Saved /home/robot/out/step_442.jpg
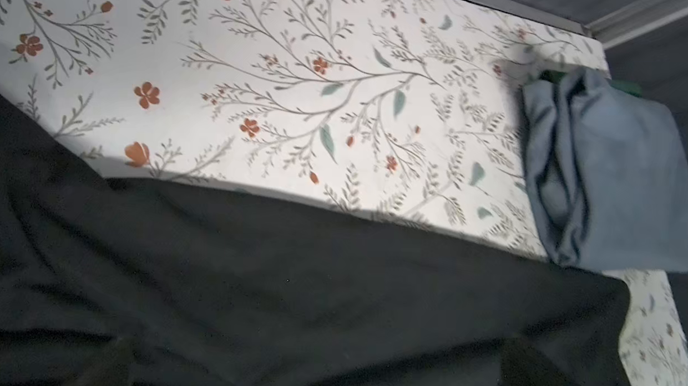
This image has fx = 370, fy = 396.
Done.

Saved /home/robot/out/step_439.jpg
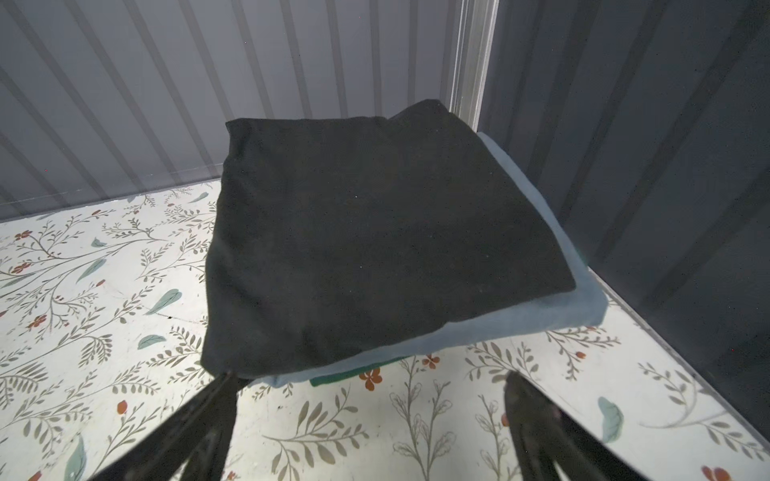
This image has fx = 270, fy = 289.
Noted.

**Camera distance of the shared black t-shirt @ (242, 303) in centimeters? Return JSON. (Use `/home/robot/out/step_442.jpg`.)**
{"answer_cm": 24.9}

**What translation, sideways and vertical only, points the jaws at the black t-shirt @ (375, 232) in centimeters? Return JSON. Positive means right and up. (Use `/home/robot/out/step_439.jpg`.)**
{"right_cm": 0.5, "up_cm": 0.5}

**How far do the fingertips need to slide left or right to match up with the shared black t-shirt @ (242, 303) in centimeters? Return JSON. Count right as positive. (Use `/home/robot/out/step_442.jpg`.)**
{"right_cm": -4.6}

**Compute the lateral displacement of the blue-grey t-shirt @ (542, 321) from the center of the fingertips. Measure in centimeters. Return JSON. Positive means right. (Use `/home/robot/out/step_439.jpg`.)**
{"right_cm": 10.9}

